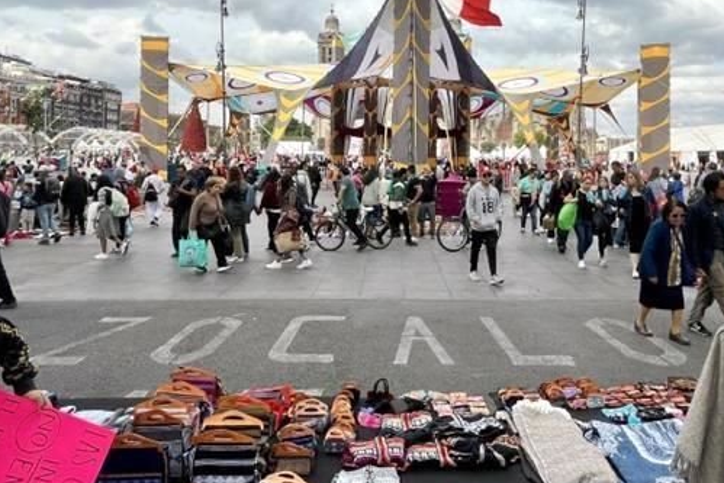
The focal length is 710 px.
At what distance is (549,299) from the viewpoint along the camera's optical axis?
31.9 ft

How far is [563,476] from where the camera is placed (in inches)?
165

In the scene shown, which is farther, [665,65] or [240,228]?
[665,65]

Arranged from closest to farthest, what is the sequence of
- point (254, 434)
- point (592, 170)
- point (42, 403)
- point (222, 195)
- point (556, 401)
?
1. point (42, 403)
2. point (254, 434)
3. point (556, 401)
4. point (222, 195)
5. point (592, 170)

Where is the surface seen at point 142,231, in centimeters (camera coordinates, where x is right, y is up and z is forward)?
(-564, 29, 1873)

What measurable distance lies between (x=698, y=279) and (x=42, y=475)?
678 centimetres

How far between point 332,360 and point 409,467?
2.37 metres

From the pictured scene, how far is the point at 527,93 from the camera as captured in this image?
37.1 metres

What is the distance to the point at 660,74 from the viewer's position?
3027 cm

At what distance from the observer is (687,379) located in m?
6.03

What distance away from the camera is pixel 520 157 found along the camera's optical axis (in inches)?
1894

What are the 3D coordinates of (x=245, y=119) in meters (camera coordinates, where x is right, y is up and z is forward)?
(-8.63, 9.18, 53.49)

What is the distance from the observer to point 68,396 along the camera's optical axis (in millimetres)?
5734

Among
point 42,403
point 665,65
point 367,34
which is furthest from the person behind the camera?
point 665,65

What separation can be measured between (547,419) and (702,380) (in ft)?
7.10

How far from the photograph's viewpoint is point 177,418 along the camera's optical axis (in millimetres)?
4228

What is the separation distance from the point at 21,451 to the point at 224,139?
39.8 metres

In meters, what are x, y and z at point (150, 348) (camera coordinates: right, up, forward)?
(-2.07, -1.04, 7.17)

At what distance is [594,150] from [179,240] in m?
35.8

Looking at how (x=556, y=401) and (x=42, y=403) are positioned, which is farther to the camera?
(x=556, y=401)

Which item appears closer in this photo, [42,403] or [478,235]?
[42,403]

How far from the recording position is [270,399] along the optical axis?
521 cm

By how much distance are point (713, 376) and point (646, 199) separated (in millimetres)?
9949
